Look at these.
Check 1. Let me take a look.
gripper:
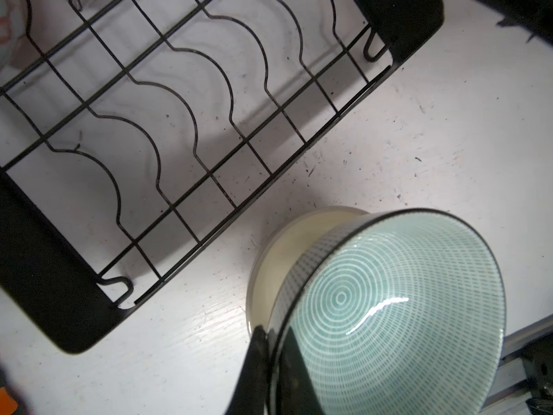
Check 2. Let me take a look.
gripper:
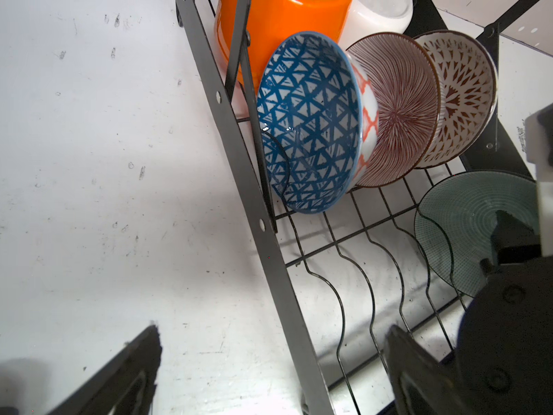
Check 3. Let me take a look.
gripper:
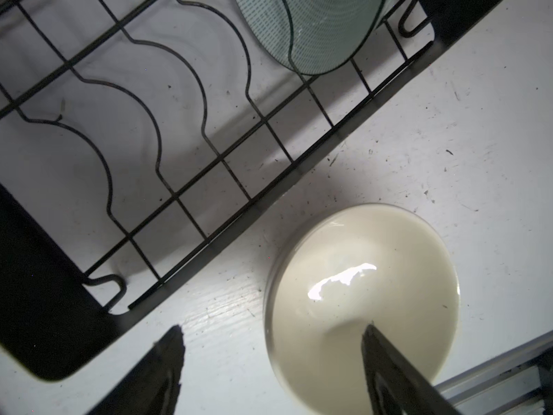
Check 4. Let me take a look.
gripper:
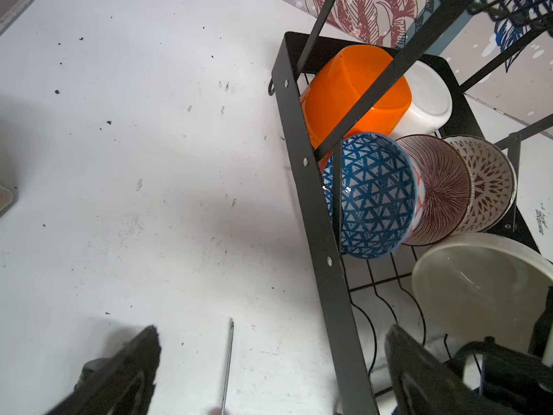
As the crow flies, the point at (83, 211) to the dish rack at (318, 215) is 22.4 centimeters.
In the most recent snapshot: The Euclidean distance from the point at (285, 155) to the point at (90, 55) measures 25.5 centimeters.
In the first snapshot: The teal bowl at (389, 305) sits 13.7 centimeters from the camera.
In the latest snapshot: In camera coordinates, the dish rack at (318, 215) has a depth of 22.6 centimeters.
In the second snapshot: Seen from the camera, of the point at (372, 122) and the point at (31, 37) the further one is the point at (31, 37).
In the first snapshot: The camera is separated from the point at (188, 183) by 18.3 centimeters.
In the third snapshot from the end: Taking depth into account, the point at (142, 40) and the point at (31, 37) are 8.8 centimeters apart.
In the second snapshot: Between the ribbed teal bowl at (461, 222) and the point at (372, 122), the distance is 17.6 centimeters.
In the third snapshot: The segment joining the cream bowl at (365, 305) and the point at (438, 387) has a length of 12.4 centimeters.
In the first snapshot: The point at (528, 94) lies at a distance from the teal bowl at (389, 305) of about 26.9 centimeters.
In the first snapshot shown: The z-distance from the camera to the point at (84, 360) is 18.5 centimeters.
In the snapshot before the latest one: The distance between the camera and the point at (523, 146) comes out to 21.4 centimeters.
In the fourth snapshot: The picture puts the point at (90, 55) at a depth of 26.4 centimeters.
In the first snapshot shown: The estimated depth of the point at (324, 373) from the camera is 12.6 centimeters.
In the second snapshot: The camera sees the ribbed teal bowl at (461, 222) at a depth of 23.6 centimeters.
